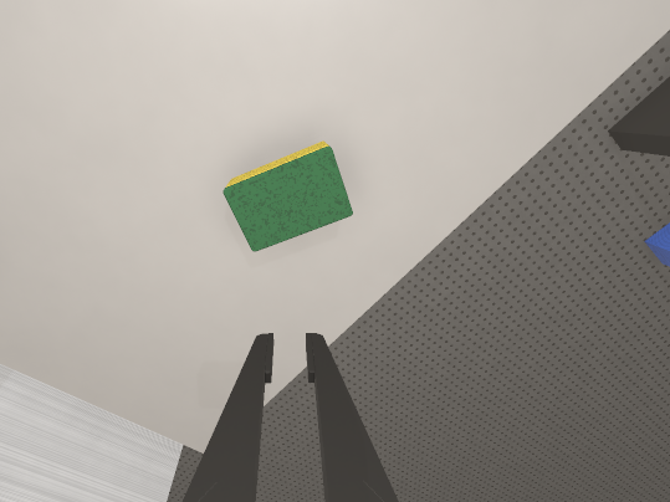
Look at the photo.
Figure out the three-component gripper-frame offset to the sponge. 0.0 inches left, 0.5 inches up and 5.8 inches forward
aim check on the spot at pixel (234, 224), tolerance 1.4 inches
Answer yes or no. No
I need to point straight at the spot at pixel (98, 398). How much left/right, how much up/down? 9.3 inches left and 9.9 inches down
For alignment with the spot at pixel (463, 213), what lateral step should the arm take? 6.5 inches right
